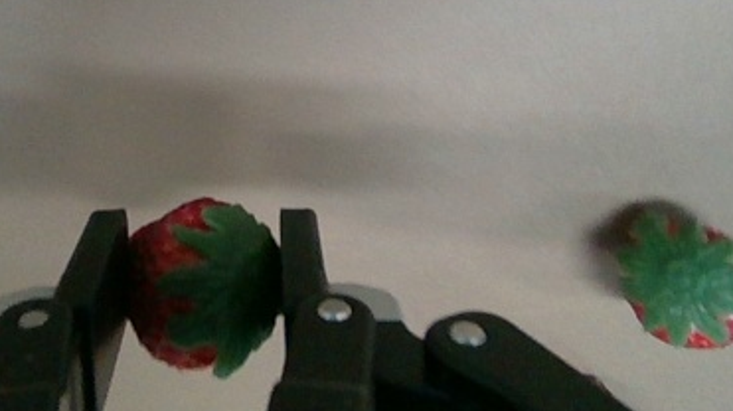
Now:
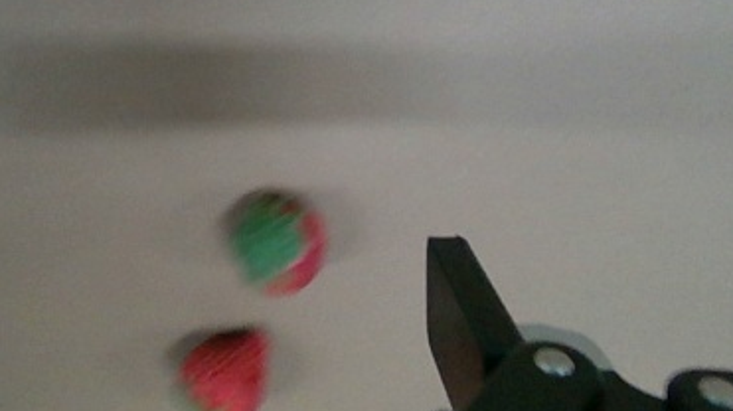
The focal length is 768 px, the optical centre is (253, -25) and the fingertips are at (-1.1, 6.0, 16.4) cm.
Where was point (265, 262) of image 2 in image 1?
[679, 308]
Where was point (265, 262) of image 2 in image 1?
[679, 308]
